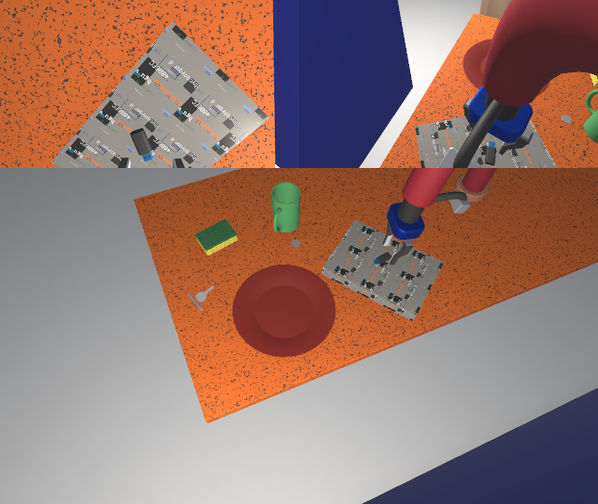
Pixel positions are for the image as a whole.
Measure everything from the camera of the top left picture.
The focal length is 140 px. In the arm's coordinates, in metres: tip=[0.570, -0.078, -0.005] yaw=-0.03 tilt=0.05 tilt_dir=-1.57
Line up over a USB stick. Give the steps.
USB stick: at (142, 143)
Where the gripper would land: (151, 141)
Offset right in the image ≈ -0.012 m
Offset up in the image ≈ 0.002 m
Image right, in the arm's axes = (cos(yaw), sin(yaw)) = (cos(-0.03), sin(-0.03)) = (1.000, -0.030)
Image up, in the arm's axes = (-sin(yaw), cos(yaw)) = (0.030, 1.000)
Move = offset right · image right + offset up · image up = -0.012 · (1.000, -0.030) + 0.002 · (0.030, 1.000) = (-0.012, 0.002) m
Target = tip + move = (0.570, -0.078) + (-0.012, 0.002) = (0.558, -0.076) m
Distance to move = √((-0.012)² + 0.002²) = 0.012 m
Lined up before the move (within 0.02 m)? 0.012 < 0.02, so yes
